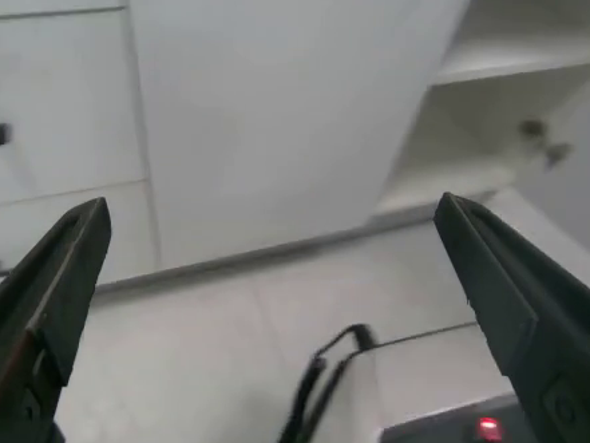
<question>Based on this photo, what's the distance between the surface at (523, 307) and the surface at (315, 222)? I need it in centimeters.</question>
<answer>70 centimetres.</answer>
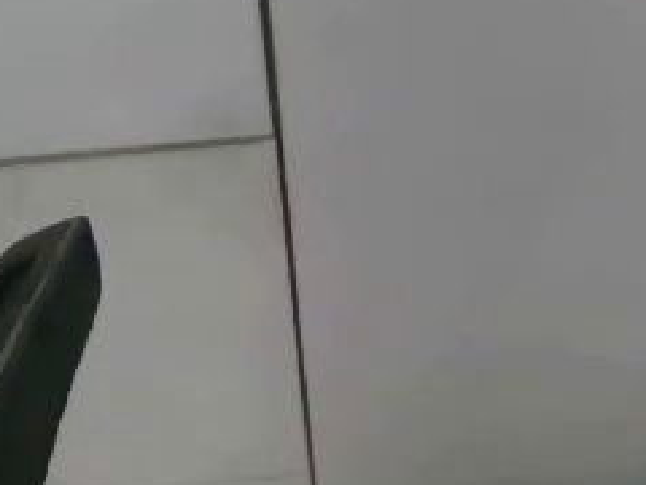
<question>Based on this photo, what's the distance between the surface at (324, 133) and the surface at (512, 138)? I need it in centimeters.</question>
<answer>6 centimetres.</answer>
